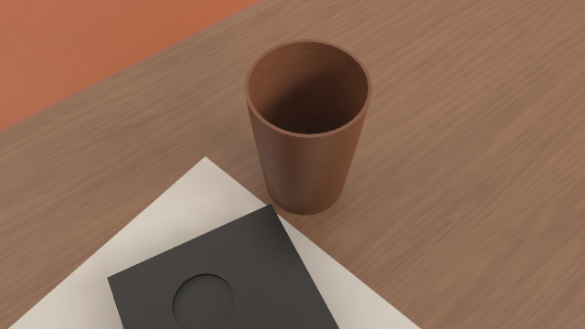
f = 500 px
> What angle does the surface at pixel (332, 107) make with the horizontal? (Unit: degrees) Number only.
86
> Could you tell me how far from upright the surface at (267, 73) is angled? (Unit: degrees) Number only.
3
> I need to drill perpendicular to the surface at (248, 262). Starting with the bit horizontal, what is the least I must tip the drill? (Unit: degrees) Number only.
90
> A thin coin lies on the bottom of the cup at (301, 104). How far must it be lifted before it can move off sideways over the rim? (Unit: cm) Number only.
11.4
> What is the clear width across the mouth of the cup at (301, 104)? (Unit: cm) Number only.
7.5
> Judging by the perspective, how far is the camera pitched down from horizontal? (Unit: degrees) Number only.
58
